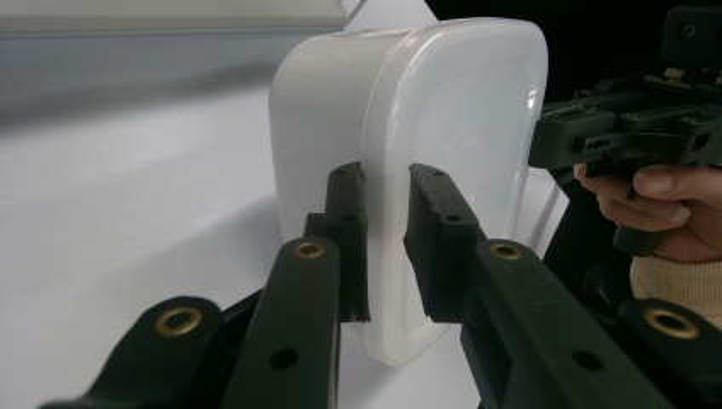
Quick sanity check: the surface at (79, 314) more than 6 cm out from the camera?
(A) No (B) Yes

(B) Yes

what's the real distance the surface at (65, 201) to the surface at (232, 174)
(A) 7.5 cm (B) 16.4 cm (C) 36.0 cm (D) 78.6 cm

(A) 7.5 cm

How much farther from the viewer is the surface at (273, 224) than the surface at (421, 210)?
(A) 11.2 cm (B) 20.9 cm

(A) 11.2 cm

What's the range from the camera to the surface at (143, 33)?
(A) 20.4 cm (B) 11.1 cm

(A) 20.4 cm

